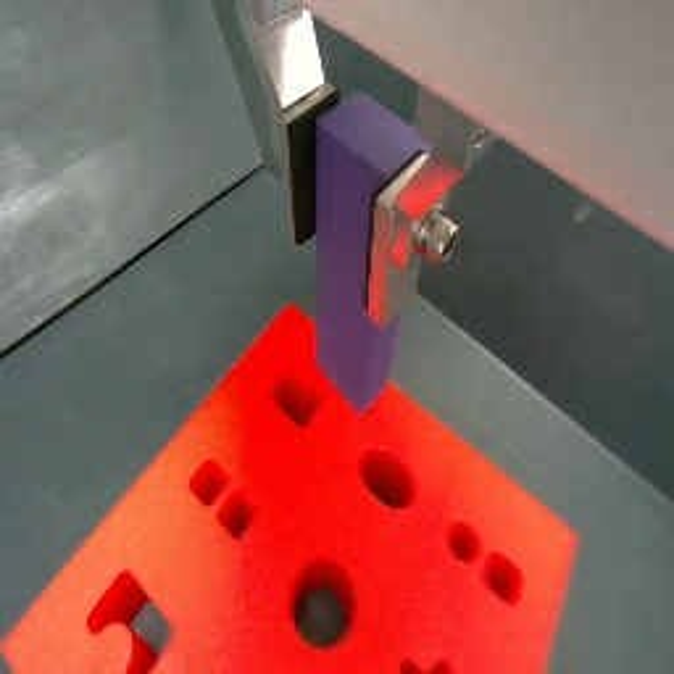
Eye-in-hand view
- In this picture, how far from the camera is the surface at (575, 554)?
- approximately 0.295 meters
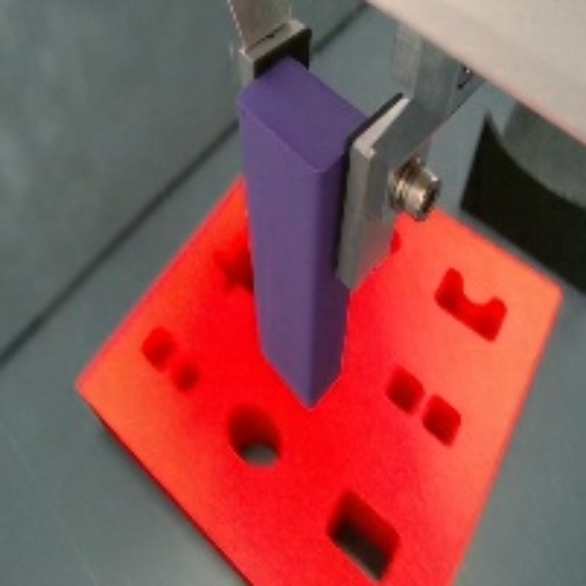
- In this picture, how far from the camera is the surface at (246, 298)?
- approximately 0.313 meters
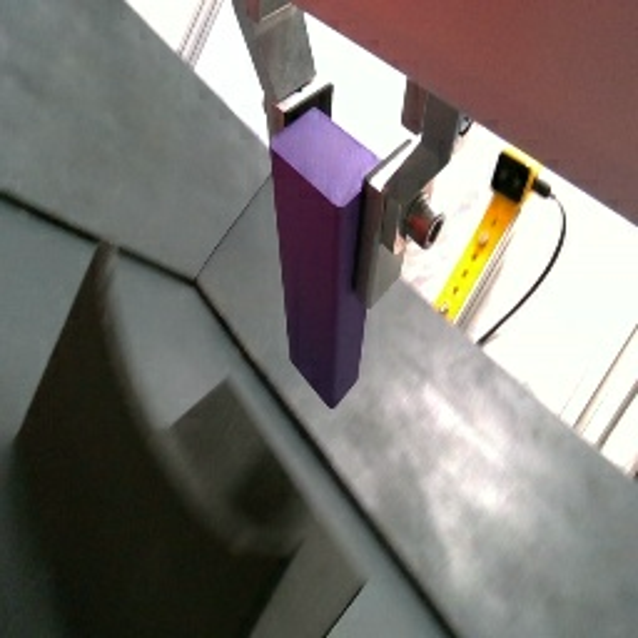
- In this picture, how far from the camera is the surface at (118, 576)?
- approximately 0.118 meters
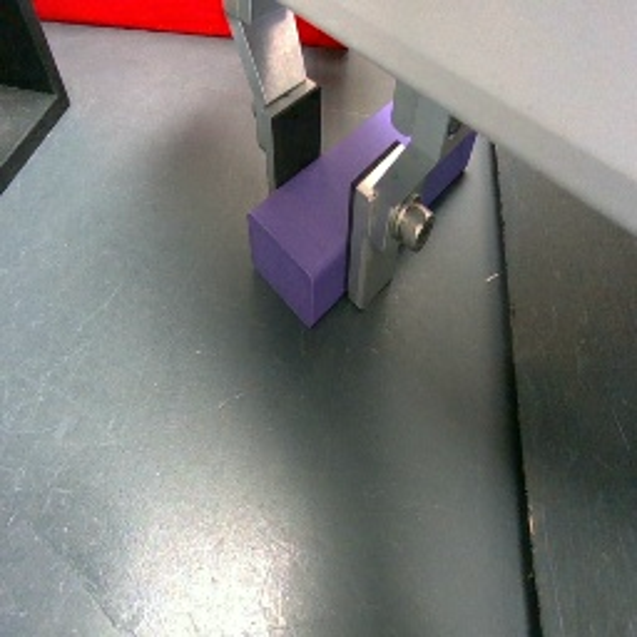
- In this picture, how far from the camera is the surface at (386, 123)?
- approximately 0.173 meters
